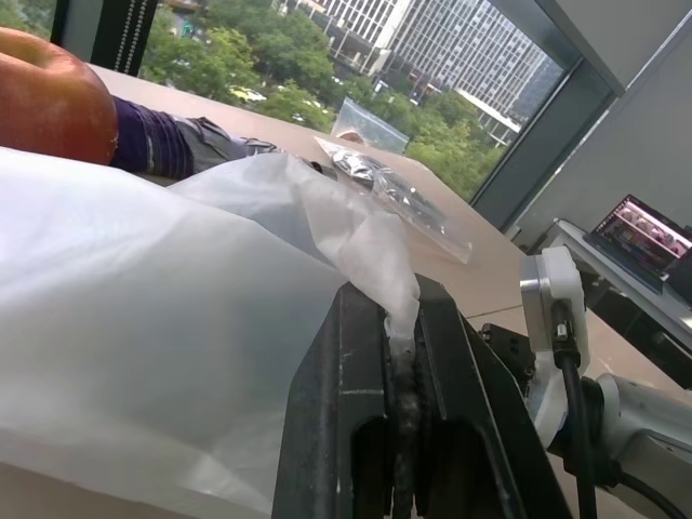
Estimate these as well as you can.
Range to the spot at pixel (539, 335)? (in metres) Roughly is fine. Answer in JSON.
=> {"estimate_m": 0.21}
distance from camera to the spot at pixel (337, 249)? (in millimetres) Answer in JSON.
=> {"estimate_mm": 86}
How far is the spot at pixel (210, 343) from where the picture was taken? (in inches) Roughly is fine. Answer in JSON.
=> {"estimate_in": 3}
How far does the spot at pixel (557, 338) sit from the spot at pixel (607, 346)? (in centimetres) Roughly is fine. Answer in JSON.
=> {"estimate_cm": 49}
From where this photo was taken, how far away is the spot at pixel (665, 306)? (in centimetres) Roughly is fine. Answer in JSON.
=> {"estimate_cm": 126}
